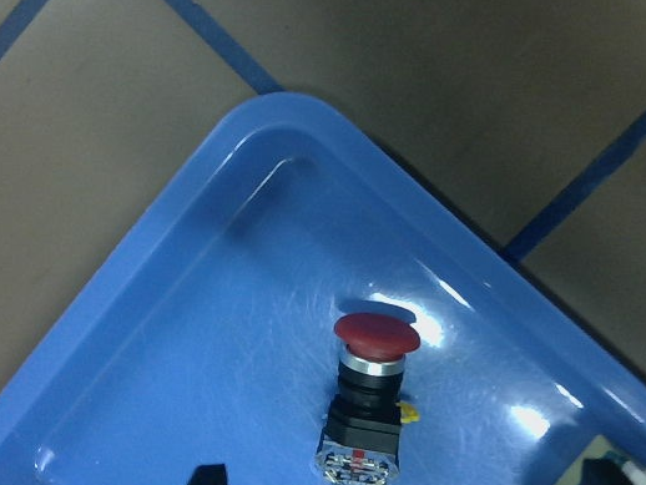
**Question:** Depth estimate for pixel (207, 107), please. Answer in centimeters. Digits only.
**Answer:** 27.2

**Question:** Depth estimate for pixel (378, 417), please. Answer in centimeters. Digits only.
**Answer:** 24.9

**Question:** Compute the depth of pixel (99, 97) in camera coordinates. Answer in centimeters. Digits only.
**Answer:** 27.7

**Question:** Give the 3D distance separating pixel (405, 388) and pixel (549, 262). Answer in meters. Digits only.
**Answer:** 0.089

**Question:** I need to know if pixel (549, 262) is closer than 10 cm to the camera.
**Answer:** no

